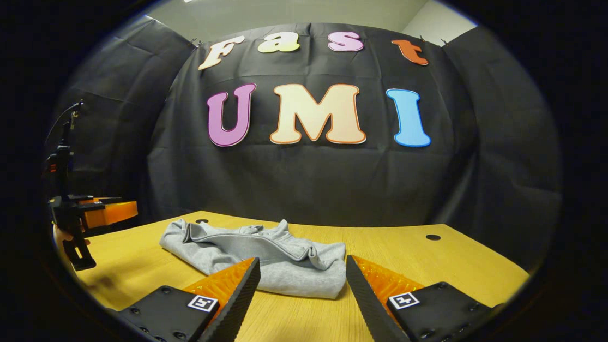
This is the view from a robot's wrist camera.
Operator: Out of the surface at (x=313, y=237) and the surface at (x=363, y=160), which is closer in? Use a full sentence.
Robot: In this photo, of the surface at (x=313, y=237) and the surface at (x=363, y=160), the one closer to the camera is the surface at (x=313, y=237).
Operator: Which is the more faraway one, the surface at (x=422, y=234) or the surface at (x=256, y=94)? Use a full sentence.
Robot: Checking the surface at (x=422, y=234) against the surface at (x=256, y=94), the farther from the camera turns out to be the surface at (x=256, y=94).
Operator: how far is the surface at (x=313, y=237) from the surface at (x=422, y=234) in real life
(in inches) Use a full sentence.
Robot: The surface at (x=422, y=234) and the surface at (x=313, y=237) sit about 14.9in from each other.
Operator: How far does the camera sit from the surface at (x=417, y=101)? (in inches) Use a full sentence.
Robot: Relative to the camera, the surface at (x=417, y=101) sits at a depth of 22.7in.
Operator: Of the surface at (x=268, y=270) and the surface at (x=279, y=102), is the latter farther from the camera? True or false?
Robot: True.
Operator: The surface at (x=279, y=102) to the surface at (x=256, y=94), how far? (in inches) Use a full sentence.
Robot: The segment joining the surface at (x=279, y=102) and the surface at (x=256, y=94) has a length of 5.2in.
